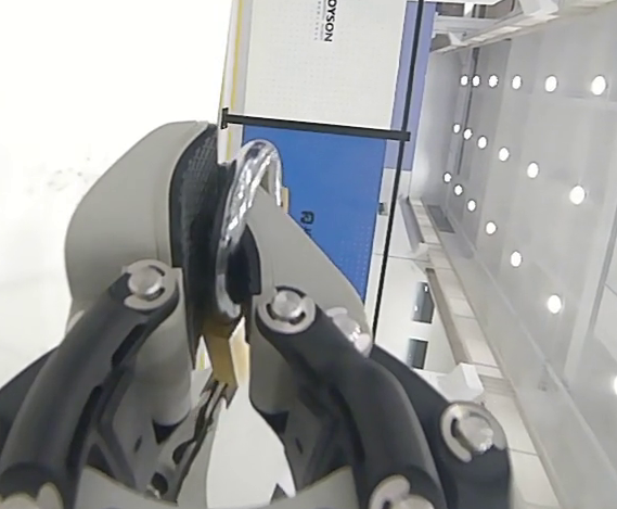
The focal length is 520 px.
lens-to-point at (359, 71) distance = 3.02 m
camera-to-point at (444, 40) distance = 8.47 m
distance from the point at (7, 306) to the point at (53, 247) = 0.06 m
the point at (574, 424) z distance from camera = 7.32 m
